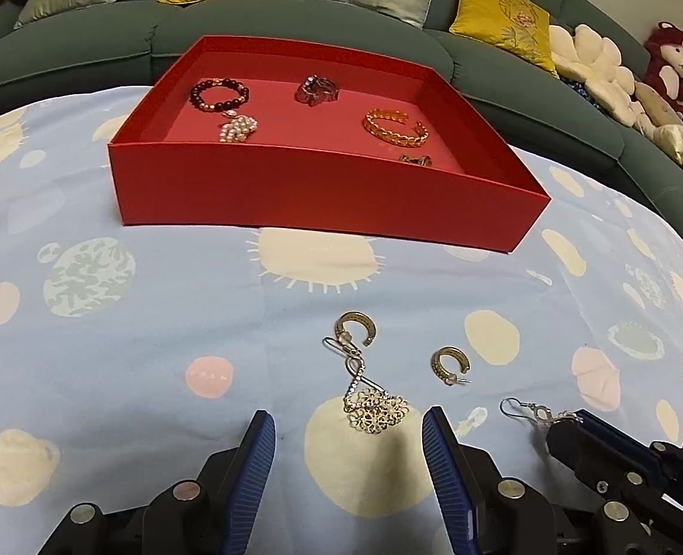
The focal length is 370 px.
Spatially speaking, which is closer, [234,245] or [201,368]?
[201,368]

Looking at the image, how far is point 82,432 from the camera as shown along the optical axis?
4.11 inches

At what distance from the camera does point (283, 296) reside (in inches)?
6.53

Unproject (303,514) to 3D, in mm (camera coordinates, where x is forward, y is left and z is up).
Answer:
(106, 13, -80)

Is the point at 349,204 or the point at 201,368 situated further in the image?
the point at 349,204

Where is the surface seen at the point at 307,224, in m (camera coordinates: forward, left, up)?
(0.194, 0.018, 0.028)

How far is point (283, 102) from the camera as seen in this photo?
31.1 cm

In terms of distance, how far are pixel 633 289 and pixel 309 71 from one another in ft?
1.235

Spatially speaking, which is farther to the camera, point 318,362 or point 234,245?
point 234,245

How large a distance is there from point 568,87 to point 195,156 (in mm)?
1316

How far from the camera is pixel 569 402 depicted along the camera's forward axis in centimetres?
16.2

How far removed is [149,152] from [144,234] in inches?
1.85

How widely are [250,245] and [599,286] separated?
0.841 ft

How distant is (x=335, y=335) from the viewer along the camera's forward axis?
15.8 centimetres

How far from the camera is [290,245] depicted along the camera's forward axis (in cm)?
18.8

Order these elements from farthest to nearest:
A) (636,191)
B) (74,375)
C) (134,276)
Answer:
(636,191) > (134,276) > (74,375)

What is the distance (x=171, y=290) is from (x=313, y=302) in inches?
2.58

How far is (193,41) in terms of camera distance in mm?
642

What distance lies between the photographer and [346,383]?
145 millimetres

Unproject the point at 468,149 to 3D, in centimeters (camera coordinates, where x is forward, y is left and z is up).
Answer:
(28.4, -10.4, 10.9)

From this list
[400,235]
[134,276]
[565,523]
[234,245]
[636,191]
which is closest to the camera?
[565,523]

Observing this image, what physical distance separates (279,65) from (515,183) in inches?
10.07

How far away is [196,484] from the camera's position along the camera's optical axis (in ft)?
0.236
